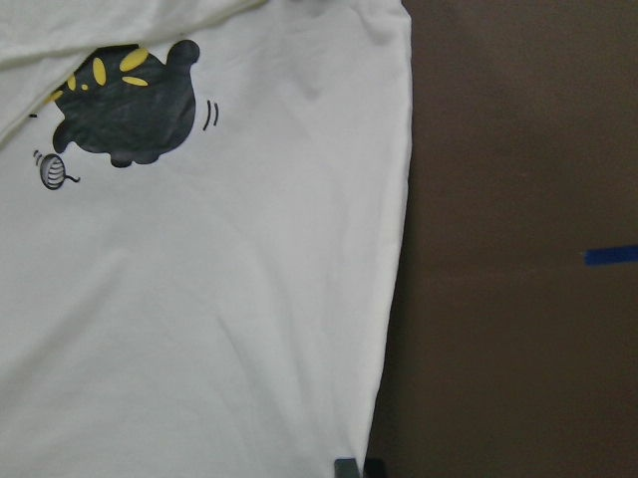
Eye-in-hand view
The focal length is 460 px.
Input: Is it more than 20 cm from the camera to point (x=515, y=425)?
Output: Yes
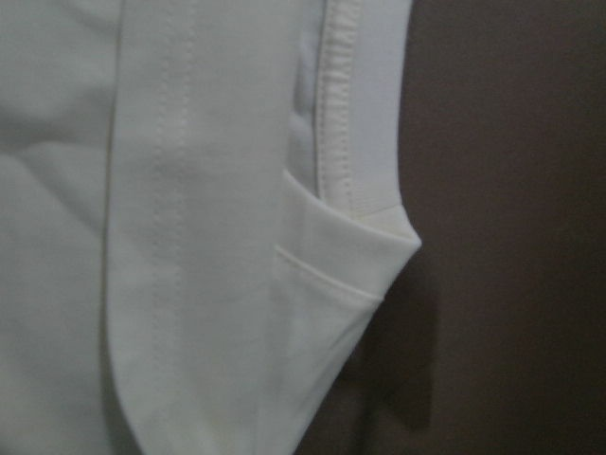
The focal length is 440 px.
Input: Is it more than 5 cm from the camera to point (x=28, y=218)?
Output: Yes
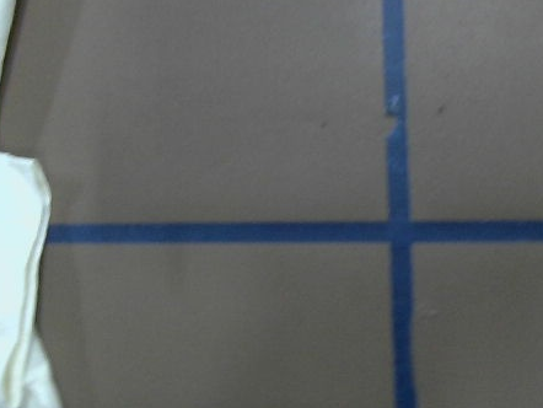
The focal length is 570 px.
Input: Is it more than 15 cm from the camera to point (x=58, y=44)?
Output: Yes
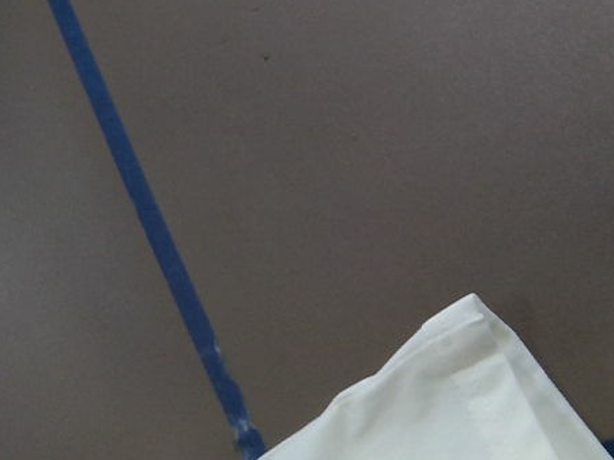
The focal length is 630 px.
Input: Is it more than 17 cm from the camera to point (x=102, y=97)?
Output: Yes
